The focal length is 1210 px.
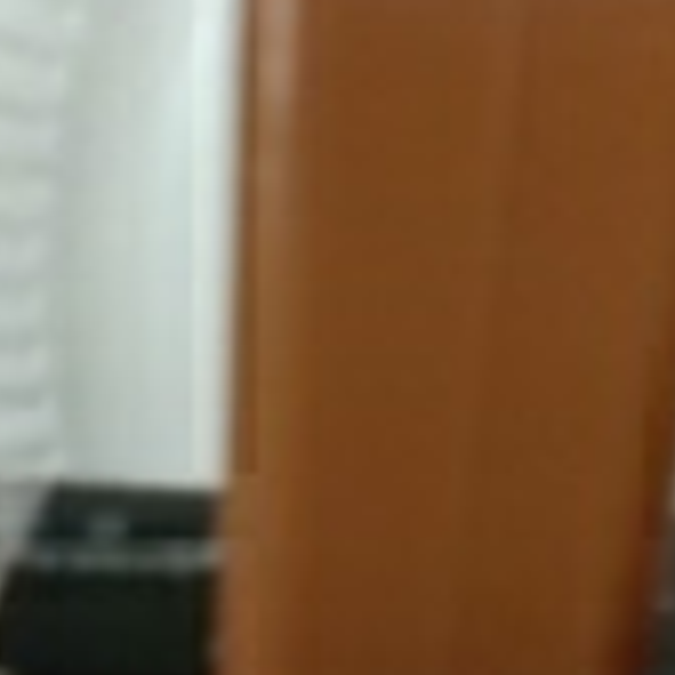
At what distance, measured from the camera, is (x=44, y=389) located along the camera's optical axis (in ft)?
0.547

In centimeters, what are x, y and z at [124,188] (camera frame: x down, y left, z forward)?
(-2.0, 2.8, 16.3)

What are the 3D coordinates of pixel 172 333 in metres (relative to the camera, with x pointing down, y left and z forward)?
(-0.001, 0.022, 0.163)

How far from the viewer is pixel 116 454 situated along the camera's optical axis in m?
0.166

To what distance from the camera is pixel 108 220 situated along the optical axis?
0.537ft

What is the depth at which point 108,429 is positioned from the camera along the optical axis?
166 mm

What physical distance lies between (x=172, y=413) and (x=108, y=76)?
0.146 feet

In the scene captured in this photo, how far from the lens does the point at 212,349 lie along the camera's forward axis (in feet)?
0.528

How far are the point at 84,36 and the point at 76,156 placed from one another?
0.050ft

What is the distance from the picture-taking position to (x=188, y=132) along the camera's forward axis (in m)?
0.160

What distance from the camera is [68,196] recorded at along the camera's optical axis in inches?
6.44

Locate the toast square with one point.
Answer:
[462,381]

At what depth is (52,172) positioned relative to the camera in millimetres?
163
